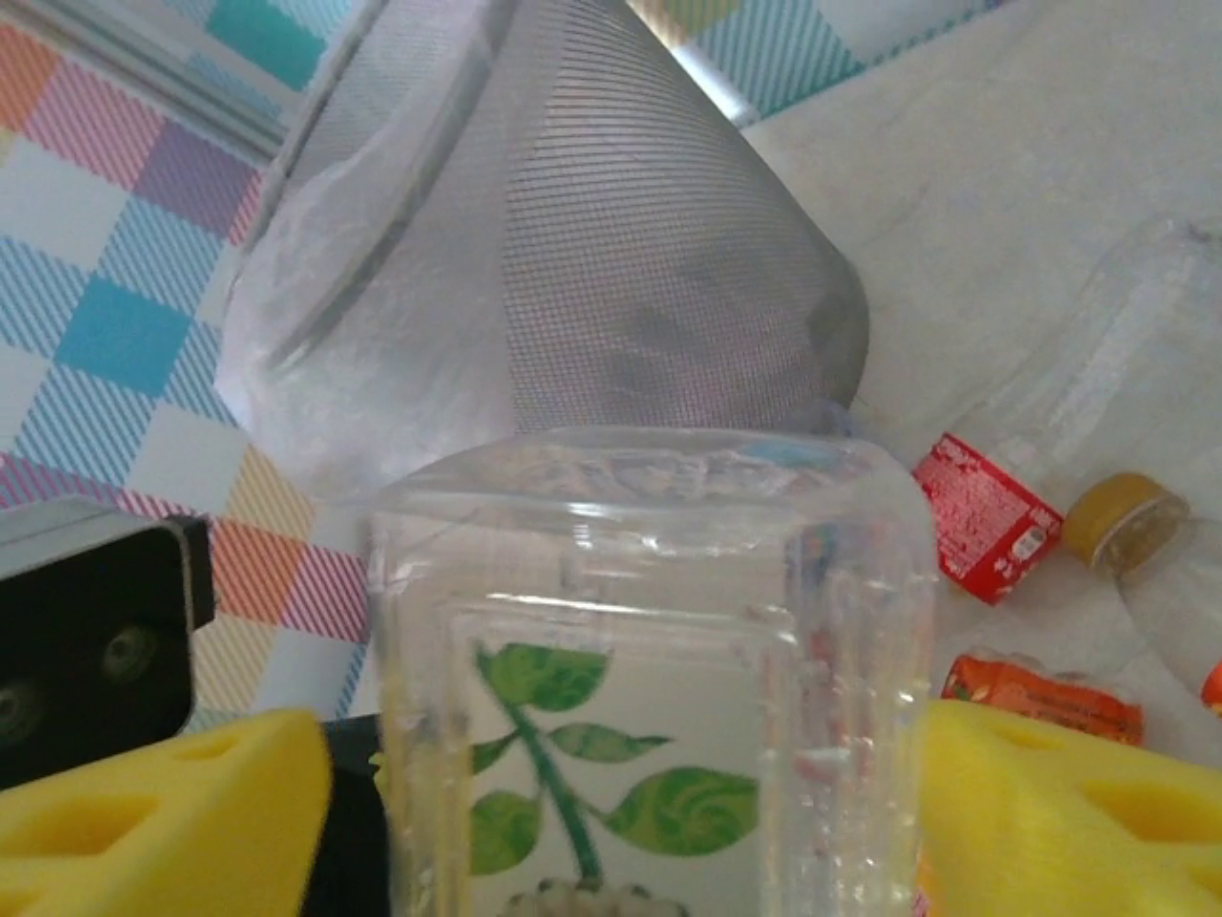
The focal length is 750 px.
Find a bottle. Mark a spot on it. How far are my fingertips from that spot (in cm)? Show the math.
Where the fingertips would meet: pixel (614, 744), depth ≈ 9.3 cm
Bottle: pixel (1089, 411), depth ≈ 32.9 cm
Forward = object depth - fingertip depth = 32.9 - 9.3 = 23.6 cm
Right of the fingertips ≈ 21.4 cm
Down from the fingertips ≈ -5.7 cm
Total distance = sqrt(forward^2 + right^2 + down^2) = sqrt(23.6^2 + 21.4^2 + (-5.7)^2) = 32.4 cm
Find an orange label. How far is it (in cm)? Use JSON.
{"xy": [1003, 686], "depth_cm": 26.0}
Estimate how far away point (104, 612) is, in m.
0.123
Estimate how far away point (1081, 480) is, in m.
0.307
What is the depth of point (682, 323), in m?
0.335
